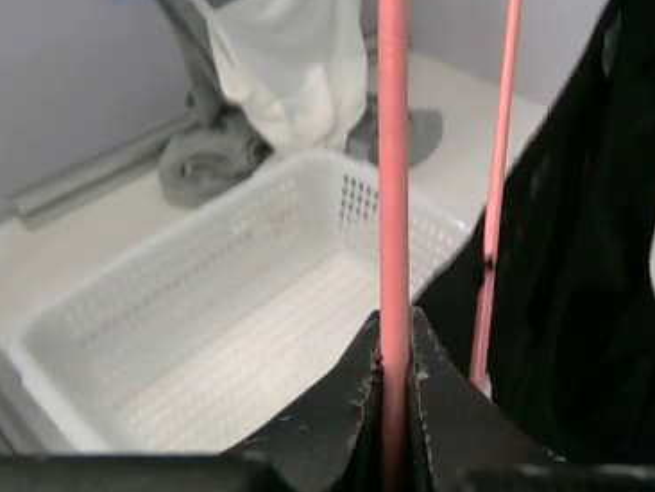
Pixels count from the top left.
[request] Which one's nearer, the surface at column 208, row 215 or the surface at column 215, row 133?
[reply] surface at column 208, row 215
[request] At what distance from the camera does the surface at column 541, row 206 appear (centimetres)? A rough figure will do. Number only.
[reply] 33
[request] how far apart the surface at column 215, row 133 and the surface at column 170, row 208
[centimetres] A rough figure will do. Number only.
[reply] 10
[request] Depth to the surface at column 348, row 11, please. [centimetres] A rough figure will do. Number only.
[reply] 83
